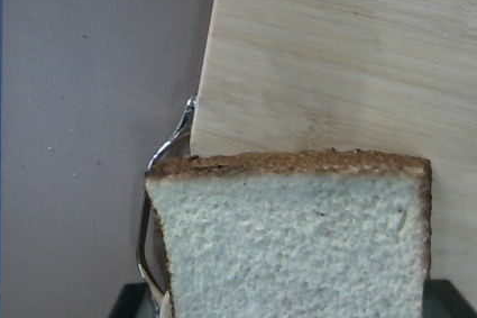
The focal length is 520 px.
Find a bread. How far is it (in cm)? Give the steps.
Pixel: (300, 251)
Edges: (168, 266), (428, 266)
Span in pixels = 428 - 168 = 260 px
Real span: about 9.9 cm
Distance from the camera = focal length * real span / span in pixels = 520 * 9.9 / 260 = 19.8 cm
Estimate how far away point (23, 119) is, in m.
0.248
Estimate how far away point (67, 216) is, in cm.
25.5
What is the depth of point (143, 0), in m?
0.217
